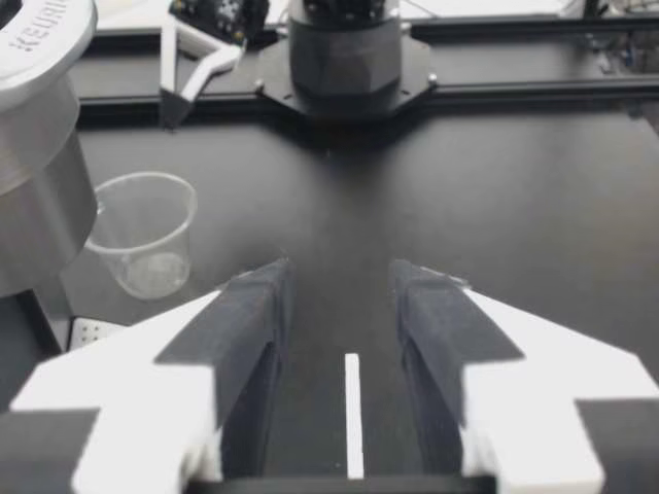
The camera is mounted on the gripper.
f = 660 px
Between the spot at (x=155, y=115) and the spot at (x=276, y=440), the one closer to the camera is the spot at (x=276, y=440).
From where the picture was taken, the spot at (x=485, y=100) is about 0.710 metres away.
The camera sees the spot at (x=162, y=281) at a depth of 0.517 metres.
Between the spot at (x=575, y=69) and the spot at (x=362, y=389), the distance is 0.495 metres.
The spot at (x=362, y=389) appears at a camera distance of 0.458 metres.
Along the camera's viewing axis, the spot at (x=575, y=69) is 0.758 metres out.
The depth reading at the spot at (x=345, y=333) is 0.493 metres.
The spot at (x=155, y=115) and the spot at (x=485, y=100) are 0.355 metres apart.
